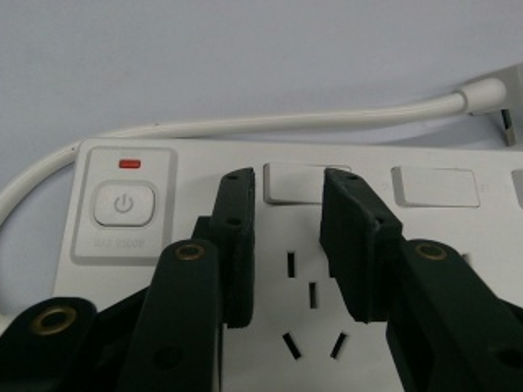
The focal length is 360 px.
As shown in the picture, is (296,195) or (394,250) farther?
(296,195)

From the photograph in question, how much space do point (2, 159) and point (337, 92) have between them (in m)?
0.14

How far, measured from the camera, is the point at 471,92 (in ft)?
0.45

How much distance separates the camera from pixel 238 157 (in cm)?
12.0

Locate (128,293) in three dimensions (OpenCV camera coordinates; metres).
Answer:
(-0.039, 0.029, 0.103)

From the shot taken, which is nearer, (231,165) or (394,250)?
(394,250)

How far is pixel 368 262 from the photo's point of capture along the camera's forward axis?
7.3 centimetres

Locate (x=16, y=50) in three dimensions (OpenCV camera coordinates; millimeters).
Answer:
(-109, -65, 157)

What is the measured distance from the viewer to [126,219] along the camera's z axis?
108 millimetres

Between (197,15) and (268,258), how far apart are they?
128 millimetres

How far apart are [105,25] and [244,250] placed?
0.15 meters

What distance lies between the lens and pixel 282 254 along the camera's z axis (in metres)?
0.11

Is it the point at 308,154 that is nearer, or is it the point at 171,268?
the point at 171,268

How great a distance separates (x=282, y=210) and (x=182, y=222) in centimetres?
3.2

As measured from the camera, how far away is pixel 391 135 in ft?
0.51

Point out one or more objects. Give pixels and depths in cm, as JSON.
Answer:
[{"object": "power button", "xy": [123, 203], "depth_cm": 10.9}]

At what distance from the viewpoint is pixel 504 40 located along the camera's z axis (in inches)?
7.07

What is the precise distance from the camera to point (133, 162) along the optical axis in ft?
0.38
